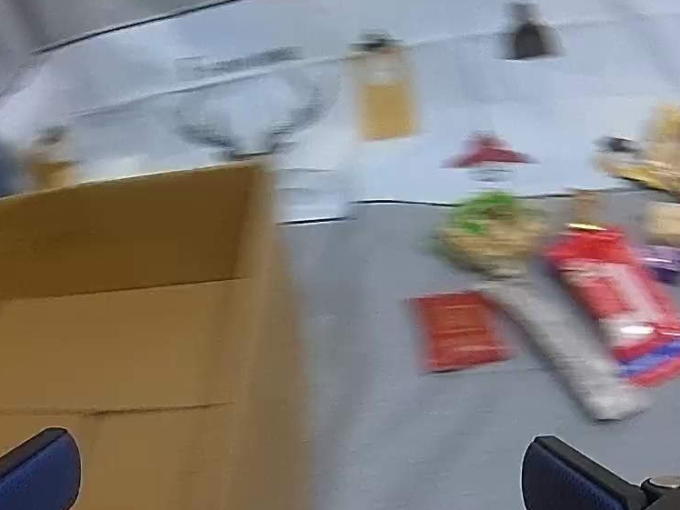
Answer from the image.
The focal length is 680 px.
Measuring x from the photo's centre, increasing to the right, is the long red bar's horizontal error negative or positive?
[1] negative
[2] positive
=> 2
If a robot asked for the leftmost of the small red sachet at x=459, y=334 and the long silver packet at x=568, y=347 picked the small red sachet at x=459, y=334, did it make a mistake?
[1] yes
[2] no
=> 2
If a cloth were dragged sideways across the view toward the right, which would be the final one it met, the long red bar or the small red sachet at x=459, y=334?
[1] the small red sachet
[2] the long red bar
=> 2
